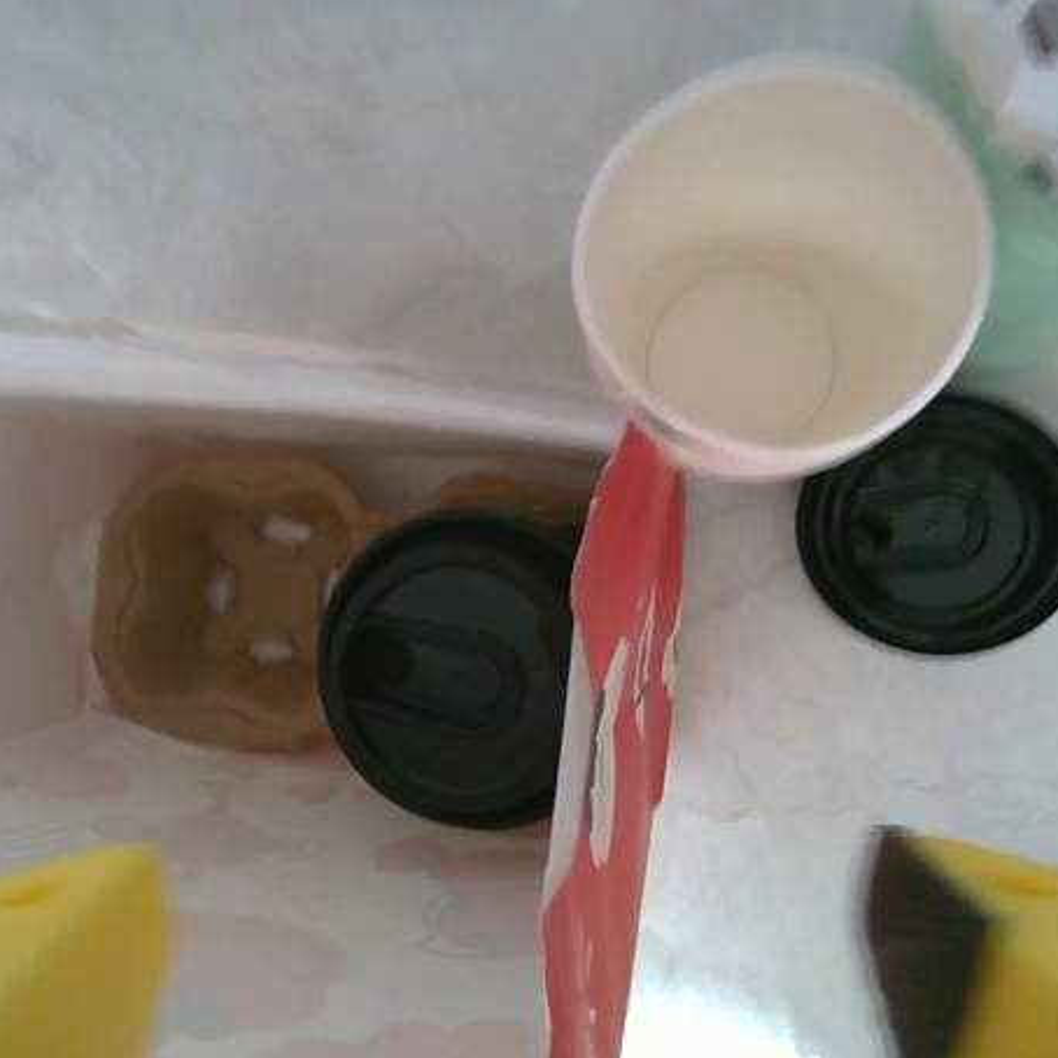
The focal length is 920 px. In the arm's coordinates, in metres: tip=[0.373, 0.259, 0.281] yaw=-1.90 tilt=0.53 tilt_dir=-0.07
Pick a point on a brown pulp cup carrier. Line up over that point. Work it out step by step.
Brown pulp cup carrier: pixel (213, 593)
Spot straight below the gripper: (618, 669)
Gap right in the picture ~ -0.167 m
Gap up in the picture ~ 0.033 m
Picture right, in the arm's axes = (cos(yaw), sin(yaw)) = (cos(-1.90), sin(-1.90)) = (-0.323, -0.946)
Picture up, in the arm's axes = (-sin(yaw), cos(yaw)) = (0.946, -0.323)
Move = gap right * picture right + gap up * picture up = -0.167 * (-0.323, -0.946) + 0.033 * (0.946, -0.323) = (0.085, 0.147) m
Goal = tip + move = (0.373, 0.259) + (0.085, 0.147) = (0.458, 0.406) m
Distance to move = sqrt(0.085**2 + 0.147**2) = 0.170 m
Already lined up (within 0.02 m)? 0.170 >= 0.02, so no
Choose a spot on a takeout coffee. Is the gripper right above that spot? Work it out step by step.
Takeout coffee: pixel (453, 665)
Spot straight below the gripper: (618, 669)
Gap right in the picture ~ -0.038 m
Gap up in the picture ~ 0.012 m
Picture right, in the arm's axes = (cos(yaw), sin(yaw)) = (cos(-1.90), sin(-1.90)) = (-0.323, -0.946)
Picture up, in the arm's axes = (-sin(yaw), cos(yaw)) = (0.946, -0.323)
Move = gap right * picture right + gap up * picture up = -0.038 * (-0.323, -0.946) + 0.012 * (0.946, -0.323) = (0.024, 0.032) m
Goal = tip + move = (0.373, 0.259) + (0.024, 0.032) = (0.397, 0.291) m
Distance to move = sqrt(0.024**2 + 0.032**2) = 0.040 m
Lined up (within 0.02 m)? 0.040 >= 0.02, so no
